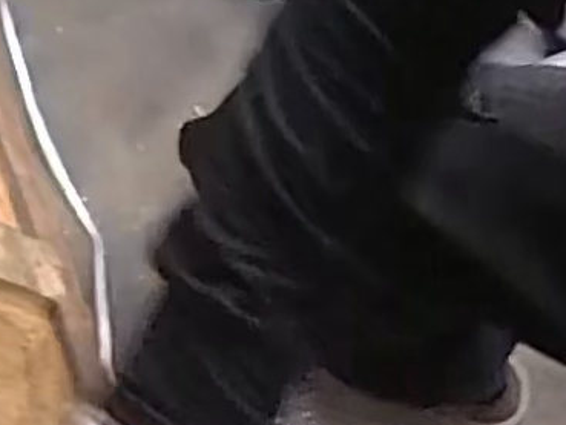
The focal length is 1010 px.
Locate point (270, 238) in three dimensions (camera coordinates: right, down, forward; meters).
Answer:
(-0.004, 0.009, 0.350)

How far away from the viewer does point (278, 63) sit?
0.35 m

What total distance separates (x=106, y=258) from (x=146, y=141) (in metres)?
0.12

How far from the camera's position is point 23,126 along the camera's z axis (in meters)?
1.07

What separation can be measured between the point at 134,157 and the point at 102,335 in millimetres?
176

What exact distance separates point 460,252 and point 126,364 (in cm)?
54.6

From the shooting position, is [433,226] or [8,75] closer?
[433,226]

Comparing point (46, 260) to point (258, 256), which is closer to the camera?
point (258, 256)

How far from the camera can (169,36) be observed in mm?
1040

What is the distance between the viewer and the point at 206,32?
1039mm

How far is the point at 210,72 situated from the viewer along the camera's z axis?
1032 millimetres

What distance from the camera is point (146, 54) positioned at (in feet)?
3.36

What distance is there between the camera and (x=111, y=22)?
102.2 cm

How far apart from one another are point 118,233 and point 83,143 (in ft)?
0.32

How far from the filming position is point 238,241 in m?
0.35

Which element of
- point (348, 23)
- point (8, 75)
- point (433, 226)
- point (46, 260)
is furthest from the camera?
point (8, 75)

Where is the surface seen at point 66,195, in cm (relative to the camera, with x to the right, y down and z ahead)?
(-22.1, -1.8, 104.7)

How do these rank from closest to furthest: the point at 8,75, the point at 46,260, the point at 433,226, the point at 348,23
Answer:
the point at 348,23
the point at 433,226
the point at 46,260
the point at 8,75

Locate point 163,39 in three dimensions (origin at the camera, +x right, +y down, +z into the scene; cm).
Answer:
(-12.3, -17.8, 103.8)

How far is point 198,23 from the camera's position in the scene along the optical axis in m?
1.04

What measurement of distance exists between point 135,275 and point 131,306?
0.101ft

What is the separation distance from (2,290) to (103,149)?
0.663 feet
